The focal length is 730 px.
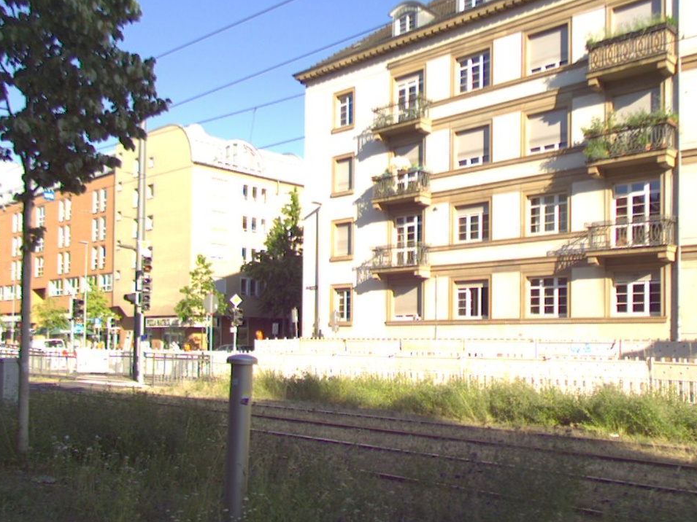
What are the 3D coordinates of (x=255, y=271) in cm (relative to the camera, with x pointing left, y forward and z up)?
(749, 6024, -90)

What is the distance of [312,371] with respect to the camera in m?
20.2

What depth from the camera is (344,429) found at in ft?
42.2

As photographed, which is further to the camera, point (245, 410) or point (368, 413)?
point (245, 410)

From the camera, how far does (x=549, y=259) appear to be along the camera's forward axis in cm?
2773

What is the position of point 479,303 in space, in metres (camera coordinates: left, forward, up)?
(-5.52, 30.22, -1.74)

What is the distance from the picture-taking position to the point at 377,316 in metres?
34.0

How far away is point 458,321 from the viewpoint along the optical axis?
3124cm

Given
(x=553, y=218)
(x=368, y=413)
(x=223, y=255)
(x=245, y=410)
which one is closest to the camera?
(x=368, y=413)

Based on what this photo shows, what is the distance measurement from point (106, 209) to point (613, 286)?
5799 cm

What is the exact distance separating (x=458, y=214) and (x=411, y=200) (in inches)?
86.7

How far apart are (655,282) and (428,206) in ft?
35.4

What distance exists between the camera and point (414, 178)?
106 feet

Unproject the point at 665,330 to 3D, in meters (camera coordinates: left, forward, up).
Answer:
(-10.83, 24.17, -2.29)

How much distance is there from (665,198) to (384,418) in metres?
15.3

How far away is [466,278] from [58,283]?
200ft

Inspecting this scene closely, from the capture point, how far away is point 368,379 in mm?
18640

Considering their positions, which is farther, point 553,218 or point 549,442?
point 553,218

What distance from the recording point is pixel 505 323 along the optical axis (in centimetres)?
2887

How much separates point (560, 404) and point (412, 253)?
20773mm

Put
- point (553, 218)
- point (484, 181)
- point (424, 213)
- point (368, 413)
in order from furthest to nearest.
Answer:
point (424, 213)
point (484, 181)
point (553, 218)
point (368, 413)

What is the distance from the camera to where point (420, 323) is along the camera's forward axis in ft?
105

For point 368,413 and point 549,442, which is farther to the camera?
point 368,413
